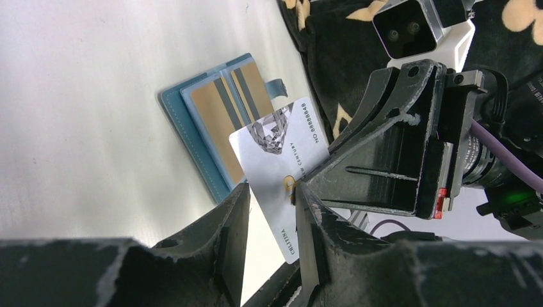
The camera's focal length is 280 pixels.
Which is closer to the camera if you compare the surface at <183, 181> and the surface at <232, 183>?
The nearer to the camera, of the surface at <183, 181> and the surface at <232, 183>, is the surface at <183, 181>.

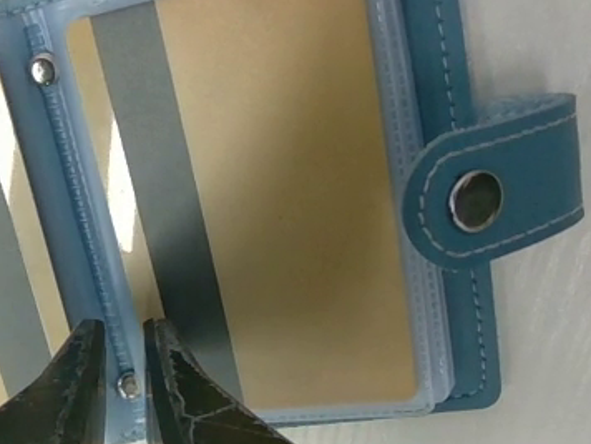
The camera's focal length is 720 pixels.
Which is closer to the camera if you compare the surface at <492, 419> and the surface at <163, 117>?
The nearer to the camera, of the surface at <492, 419> and the surface at <163, 117>, is the surface at <163, 117>.

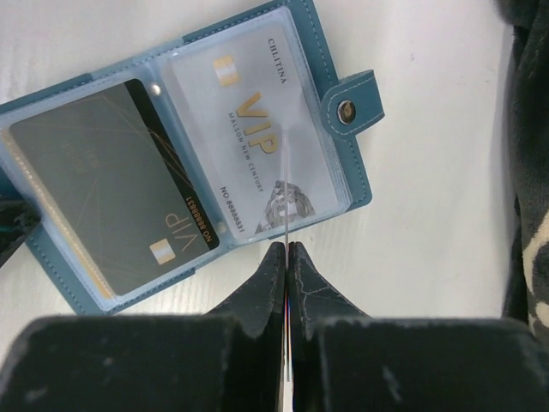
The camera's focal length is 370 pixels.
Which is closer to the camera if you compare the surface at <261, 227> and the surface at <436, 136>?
The nearer to the camera, of the surface at <261, 227> and the surface at <436, 136>, is the surface at <261, 227>.

